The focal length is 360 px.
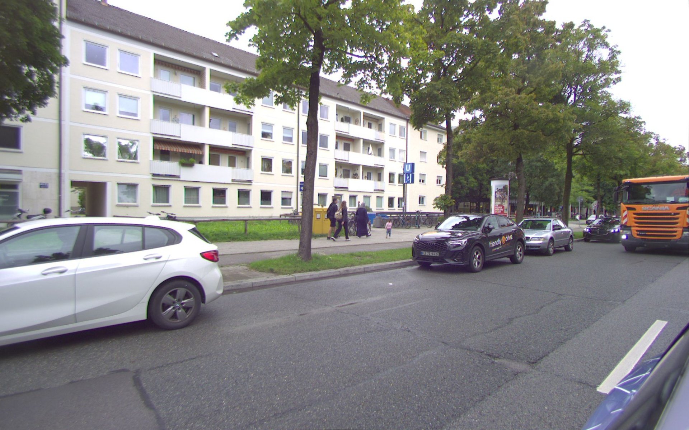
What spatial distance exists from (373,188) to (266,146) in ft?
47.4

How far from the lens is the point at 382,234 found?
1850 centimetres

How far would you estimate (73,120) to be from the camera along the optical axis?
22.6 metres

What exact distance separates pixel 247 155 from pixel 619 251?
26867 millimetres

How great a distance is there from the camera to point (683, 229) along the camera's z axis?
13.3 metres

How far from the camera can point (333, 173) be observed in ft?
123

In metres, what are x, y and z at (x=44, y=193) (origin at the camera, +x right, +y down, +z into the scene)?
(-18.03, -1.03, 21.75)

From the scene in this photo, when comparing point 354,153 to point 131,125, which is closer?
point 131,125

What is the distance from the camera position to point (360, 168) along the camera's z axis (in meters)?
40.1

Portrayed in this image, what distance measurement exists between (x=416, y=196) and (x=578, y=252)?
33.4 m

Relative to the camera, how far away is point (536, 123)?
19360 mm

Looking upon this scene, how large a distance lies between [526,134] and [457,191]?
41646mm

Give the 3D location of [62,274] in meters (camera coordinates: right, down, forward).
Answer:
(-3.04, 0.68, 3.91)

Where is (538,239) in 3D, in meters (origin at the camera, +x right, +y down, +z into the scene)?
(7.37, 1.02, 13.21)

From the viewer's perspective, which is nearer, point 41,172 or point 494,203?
point 41,172

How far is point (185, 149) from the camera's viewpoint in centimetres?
2738

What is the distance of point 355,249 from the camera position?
1259 cm

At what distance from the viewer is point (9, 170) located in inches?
818

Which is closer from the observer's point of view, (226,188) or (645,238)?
(645,238)

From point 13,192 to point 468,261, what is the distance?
25354 mm

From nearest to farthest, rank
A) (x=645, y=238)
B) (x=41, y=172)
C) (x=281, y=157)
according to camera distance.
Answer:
(x=645, y=238) < (x=41, y=172) < (x=281, y=157)

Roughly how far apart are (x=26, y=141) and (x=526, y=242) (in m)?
27.2

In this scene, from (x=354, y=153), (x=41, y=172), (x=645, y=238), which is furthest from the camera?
(x=354, y=153)
